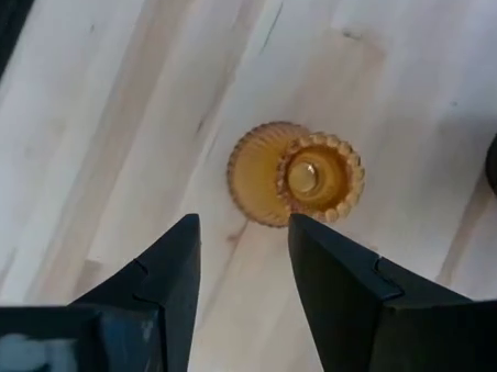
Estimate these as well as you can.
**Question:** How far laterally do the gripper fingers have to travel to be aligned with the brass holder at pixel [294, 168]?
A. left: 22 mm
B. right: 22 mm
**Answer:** B

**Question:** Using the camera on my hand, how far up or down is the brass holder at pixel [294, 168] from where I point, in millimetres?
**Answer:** up: 4 mm

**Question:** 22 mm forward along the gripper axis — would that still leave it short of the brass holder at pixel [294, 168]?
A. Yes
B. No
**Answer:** A

